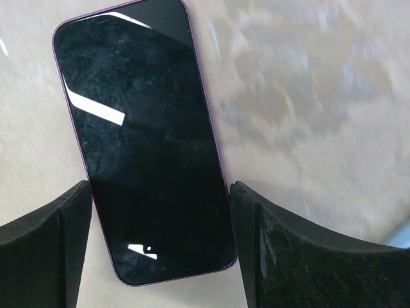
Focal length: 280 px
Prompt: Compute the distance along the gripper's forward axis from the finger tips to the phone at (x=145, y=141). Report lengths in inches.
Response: 0.7 inches

